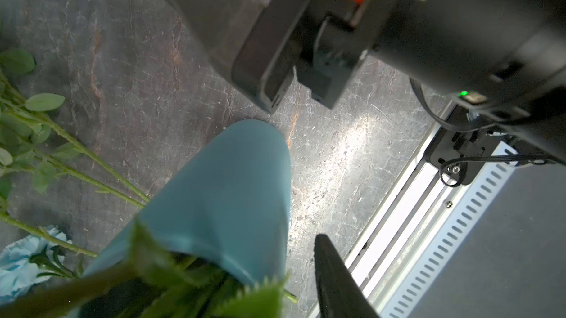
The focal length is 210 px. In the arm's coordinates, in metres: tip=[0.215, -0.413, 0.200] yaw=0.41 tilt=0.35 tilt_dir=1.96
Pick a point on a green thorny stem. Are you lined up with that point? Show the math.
Green thorny stem: pixel (40, 117)
Going straight down, the gripper lands at: (276, 249)
Error right in the picture ≈ -0.263 m
Error up in the picture ≈ 0.049 m
Picture right, in the arm's axes = (cos(yaw), sin(yaw)) = (cos(0.41), sin(0.41)) = (0.917, 0.399)
Picture up, in the arm's axes = (-sin(yaw), cos(yaw)) = (-0.399, 0.917)
Move = error right × picture right + error up × picture up = -0.263 × (0.917, 0.399) + 0.049 × (-0.399, 0.917) = (-0.261, -0.060) m
Goal = tip + move = (0.215, -0.413) + (-0.261, -0.060) = (-0.046, -0.473) m
Length of the move = √((-0.261)² + (-0.060)²) = 0.268 m
Lined up (within 0.02 m)? 0.268 ≥ 0.02, so no
